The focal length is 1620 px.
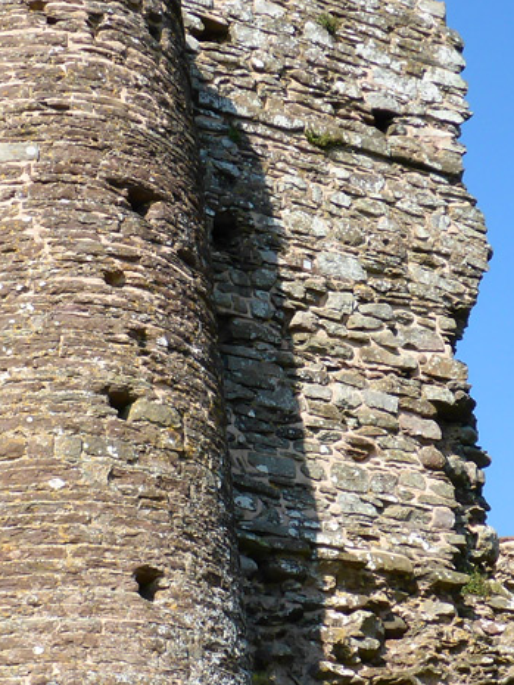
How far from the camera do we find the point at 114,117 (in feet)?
31.3

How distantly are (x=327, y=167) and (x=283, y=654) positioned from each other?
13.1 ft

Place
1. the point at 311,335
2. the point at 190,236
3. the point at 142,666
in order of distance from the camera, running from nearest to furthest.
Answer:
the point at 142,666
the point at 190,236
the point at 311,335

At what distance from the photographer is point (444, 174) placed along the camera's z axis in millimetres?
13155

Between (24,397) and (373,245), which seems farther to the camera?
(373,245)

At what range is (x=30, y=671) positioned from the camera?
25.6ft

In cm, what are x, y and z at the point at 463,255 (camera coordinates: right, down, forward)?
(161, -67, 1291)

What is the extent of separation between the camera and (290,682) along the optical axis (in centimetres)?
1029

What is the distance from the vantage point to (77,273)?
29.3 feet

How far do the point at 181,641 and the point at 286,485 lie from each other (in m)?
2.82

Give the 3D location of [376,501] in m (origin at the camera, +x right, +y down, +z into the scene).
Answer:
(0.84, 1.11, 11.32)

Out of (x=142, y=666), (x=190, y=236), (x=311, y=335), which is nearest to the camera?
(x=142, y=666)

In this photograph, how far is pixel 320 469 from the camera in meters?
11.2

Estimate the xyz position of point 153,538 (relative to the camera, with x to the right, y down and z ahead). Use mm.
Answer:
(-540, 1025, 8424)

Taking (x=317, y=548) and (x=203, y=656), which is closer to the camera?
(x=203, y=656)

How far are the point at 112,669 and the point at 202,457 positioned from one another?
5.04 feet

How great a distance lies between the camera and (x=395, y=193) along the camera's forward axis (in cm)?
1284

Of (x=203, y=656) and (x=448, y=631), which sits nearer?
(x=203, y=656)

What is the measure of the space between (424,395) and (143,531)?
4.11 meters

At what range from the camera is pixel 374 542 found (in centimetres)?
1110

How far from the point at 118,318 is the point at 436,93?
17.7ft

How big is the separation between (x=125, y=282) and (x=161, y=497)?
128 cm

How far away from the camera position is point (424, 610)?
11110 millimetres
